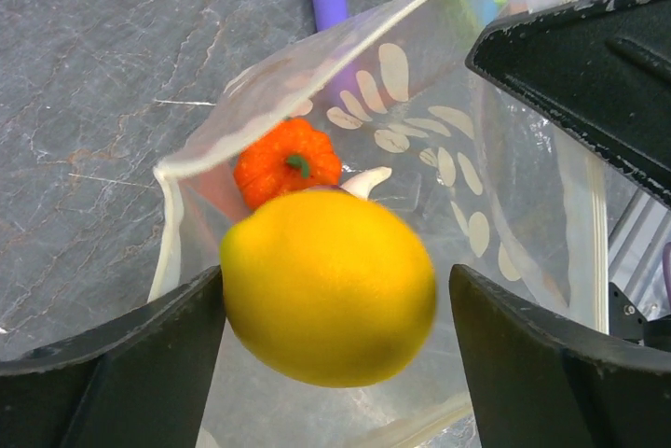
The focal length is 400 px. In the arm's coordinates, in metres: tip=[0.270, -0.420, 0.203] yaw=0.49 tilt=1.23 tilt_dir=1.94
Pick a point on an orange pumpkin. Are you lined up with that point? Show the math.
Orange pumpkin: pixel (286, 163)
Where the gripper would land if it went straight down: (339, 275)
Offset right in the picture ~ -0.002 m
Offset up in the picture ~ 0.107 m
Picture right, in the arm's axes = (cos(yaw), sin(yaw)) = (cos(0.49), sin(0.49)) = (0.882, 0.471)
Picture up, in the arm's axes = (-sin(yaw), cos(yaw)) = (-0.471, 0.882)
Move = offset right * picture right + offset up * picture up = -0.002 * (0.882, 0.471) + 0.107 * (-0.471, 0.882) = (-0.052, 0.093) m
New position = tip + move = (0.270, -0.420) + (-0.052, 0.093) = (0.218, -0.327) m
Length of the move = sqrt((-0.052)**2 + 0.093**2) = 0.107 m
Lined up (within 0.02 m)? 0.107 >= 0.02, so no
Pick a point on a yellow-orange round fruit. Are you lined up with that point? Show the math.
Yellow-orange round fruit: pixel (328, 285)
Where the gripper would land if it went straight down: (339, 275)
Offset right in the picture ~ -0.011 m
Offset up in the picture ~ -0.008 m
Picture right, in the arm's axes = (cos(yaw), sin(yaw)) = (cos(0.49), sin(0.49)) = (0.882, 0.471)
Picture up, in the arm's axes = (-sin(yaw), cos(yaw)) = (-0.471, 0.882)
Move = offset right * picture right + offset up * picture up = -0.011 * (0.882, 0.471) + (-0.008) * (-0.471, 0.882) = (-0.006, -0.012) m
New position = tip + move = (0.270, -0.420) + (-0.006, -0.012) = (0.264, -0.432) m
Length of the move = sqrt((-0.006)**2 + (-0.012)**2) = 0.013 m
Lined up (within 0.02 m)? 0.013 < 0.02, so yes
